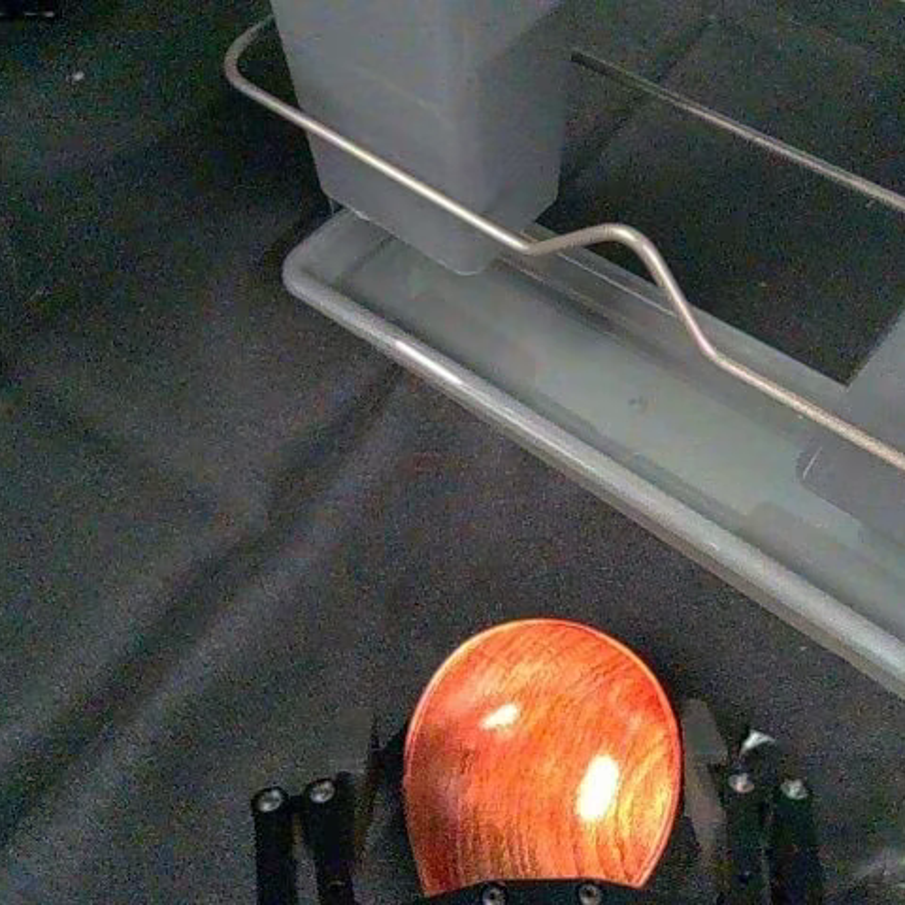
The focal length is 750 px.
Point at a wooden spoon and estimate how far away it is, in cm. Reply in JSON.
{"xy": [543, 734], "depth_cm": 17.4}
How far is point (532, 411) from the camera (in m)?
0.21
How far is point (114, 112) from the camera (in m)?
0.29
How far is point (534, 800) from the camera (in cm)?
17.2
